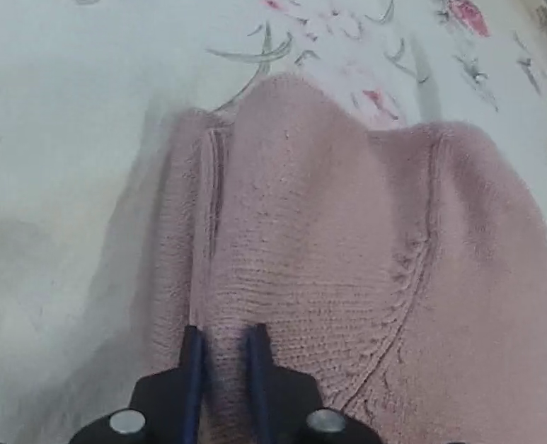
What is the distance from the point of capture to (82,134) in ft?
0.490

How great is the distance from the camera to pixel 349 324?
5.23 inches

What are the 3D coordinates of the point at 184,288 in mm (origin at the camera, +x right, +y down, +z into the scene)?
(-30, 23, 145)

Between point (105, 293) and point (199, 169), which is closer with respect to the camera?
point (105, 293)

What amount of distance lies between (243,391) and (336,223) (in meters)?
0.065

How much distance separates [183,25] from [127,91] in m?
0.062

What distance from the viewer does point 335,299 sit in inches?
5.29

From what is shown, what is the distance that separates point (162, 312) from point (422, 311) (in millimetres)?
90

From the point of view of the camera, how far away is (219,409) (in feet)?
0.359

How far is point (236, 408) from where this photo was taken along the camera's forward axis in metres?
0.109

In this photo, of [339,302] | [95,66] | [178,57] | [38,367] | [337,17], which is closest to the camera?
[38,367]

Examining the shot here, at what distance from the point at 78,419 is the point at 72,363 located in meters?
0.018

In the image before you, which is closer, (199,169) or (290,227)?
(290,227)

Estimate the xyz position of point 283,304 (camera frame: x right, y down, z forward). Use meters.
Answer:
(0.003, 0.024, 0.128)

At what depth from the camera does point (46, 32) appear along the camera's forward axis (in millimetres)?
155

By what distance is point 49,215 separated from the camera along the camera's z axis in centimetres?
13.1

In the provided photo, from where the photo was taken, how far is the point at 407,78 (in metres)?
0.351

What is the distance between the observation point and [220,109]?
0.197m

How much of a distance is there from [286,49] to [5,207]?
0.191m

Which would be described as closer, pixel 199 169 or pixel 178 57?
pixel 199 169

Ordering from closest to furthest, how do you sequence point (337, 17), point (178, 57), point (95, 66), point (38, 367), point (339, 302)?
point (38, 367)
point (339, 302)
point (95, 66)
point (178, 57)
point (337, 17)

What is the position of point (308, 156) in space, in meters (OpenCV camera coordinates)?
(0.013, -0.024, 0.157)

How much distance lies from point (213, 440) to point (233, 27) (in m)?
0.210
